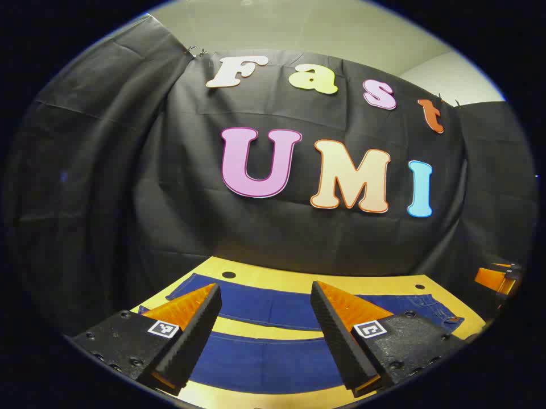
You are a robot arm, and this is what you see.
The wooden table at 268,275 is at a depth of 619 mm.
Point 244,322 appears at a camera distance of 345 mm.
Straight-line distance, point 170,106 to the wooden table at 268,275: 915 mm.
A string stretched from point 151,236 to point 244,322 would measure 584 mm.
